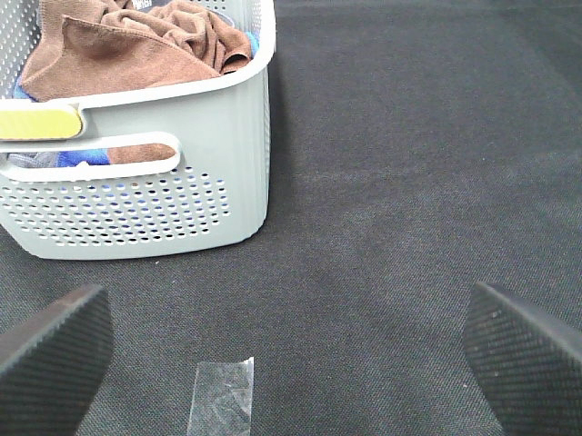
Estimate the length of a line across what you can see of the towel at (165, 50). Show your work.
Real size ≈ 22.7 cm
Opposite edges: (33, 50), (250, 50)
Apparent size = 250 − 33 = 217 px
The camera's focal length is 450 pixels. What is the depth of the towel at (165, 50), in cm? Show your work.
Depth = focal length × real size ÷ apparent size = 450 × 22.7 ÷ 217 = 47.1 cm
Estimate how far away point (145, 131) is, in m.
0.285
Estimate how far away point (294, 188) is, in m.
0.471
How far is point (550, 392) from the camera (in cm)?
8.8
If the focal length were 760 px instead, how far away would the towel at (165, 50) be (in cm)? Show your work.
Depth = focal length × real size ÷ apparent size = 760 × 22.7 ÷ 217 = 79.5 cm
